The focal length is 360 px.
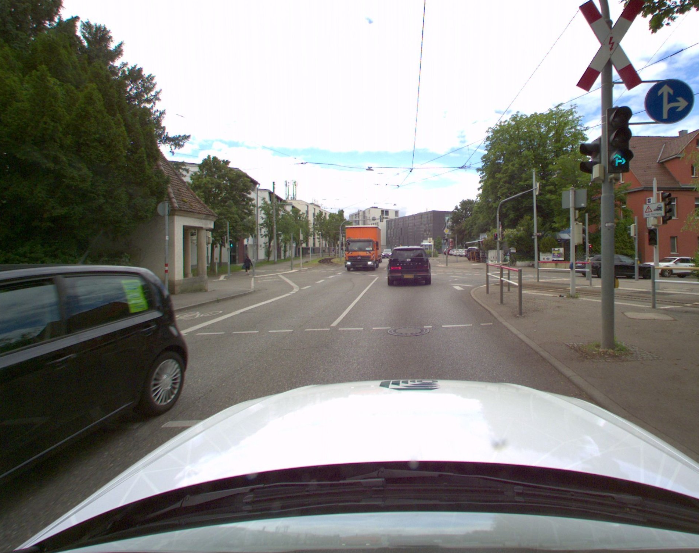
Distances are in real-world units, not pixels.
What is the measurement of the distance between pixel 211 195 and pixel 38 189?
22111 millimetres

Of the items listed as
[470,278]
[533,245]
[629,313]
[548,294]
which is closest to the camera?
[629,313]

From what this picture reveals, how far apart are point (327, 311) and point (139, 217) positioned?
275 inches

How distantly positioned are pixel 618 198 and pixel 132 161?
31.9 m

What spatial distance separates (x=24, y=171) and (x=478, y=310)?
42.3 ft

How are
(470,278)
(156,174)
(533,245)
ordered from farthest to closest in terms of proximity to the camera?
1. (533,245)
2. (470,278)
3. (156,174)

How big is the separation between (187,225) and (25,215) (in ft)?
16.6

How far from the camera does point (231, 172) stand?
3275cm

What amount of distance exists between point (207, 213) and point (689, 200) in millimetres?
36610

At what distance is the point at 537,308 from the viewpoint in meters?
7.57

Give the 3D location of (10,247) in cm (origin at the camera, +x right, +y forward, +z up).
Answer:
(-876, 1089, 83)

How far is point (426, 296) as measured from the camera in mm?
11131

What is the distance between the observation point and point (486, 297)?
958 centimetres

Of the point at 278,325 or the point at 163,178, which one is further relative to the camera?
the point at 163,178

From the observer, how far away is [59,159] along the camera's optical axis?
34.5ft

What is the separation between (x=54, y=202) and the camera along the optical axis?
10.3 m

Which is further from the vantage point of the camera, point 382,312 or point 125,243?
point 125,243

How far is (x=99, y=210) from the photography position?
11.2 m

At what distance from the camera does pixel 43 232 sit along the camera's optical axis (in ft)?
41.9

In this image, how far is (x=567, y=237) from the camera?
2924 centimetres

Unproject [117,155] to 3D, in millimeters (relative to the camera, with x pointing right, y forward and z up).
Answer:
(-6405, 10942, 3404)

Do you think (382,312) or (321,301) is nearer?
(382,312)

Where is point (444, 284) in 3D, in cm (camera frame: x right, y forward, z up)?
(415, 1487, -32)
